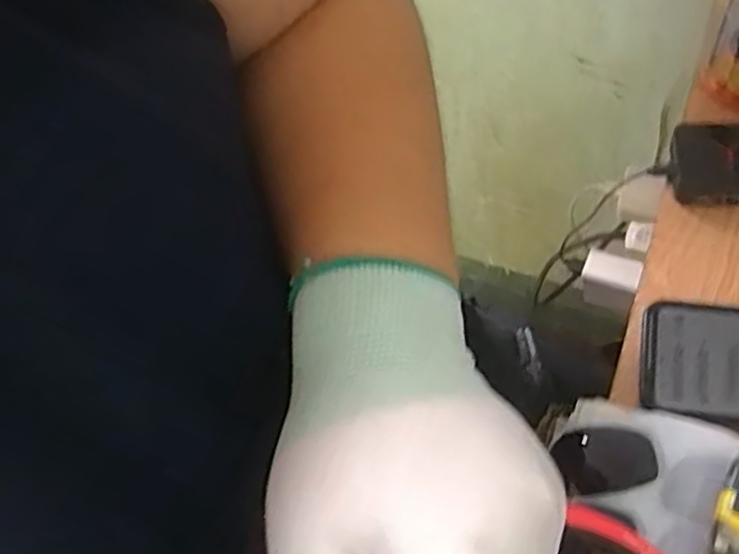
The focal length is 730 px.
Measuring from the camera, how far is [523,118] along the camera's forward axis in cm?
80.4

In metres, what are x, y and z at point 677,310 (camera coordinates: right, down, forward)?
(0.208, 0.023, 0.461)

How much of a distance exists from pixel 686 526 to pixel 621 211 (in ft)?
1.098

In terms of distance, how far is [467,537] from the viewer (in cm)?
18.0

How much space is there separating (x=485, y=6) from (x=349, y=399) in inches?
22.52

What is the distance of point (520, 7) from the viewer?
0.675 meters

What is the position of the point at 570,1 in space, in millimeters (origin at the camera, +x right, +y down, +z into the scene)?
(188, -257, 647)

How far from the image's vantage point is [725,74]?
0.506m

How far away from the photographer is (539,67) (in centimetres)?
73.9

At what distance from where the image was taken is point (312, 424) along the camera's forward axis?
21.9 centimetres

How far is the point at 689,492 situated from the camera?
336 mm

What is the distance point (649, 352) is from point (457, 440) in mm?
306

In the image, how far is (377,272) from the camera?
0.248 m

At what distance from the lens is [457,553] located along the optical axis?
0.587ft

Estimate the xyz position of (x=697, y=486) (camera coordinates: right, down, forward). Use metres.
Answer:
(0.161, 0.103, 0.336)

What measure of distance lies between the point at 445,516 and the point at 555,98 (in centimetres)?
66.4
